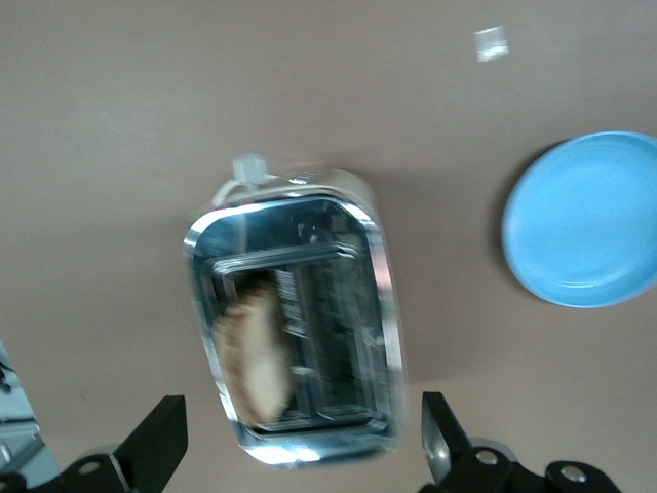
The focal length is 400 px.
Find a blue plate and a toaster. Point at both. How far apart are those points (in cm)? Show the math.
Blue plate: at (580, 215), depth ≈ 45.0 cm
Toaster: at (302, 231), depth ≈ 29.1 cm
Gap across the image ≈ 30.6 cm
Depth gap = 45.0 − 29.1 = 15.9 cm
Distance = √(gap across the image² + depth gap²) = √(30.6² + 15.9²) = 34.5 cm
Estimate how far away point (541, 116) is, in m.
0.43
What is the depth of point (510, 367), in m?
0.52
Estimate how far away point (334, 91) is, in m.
0.44
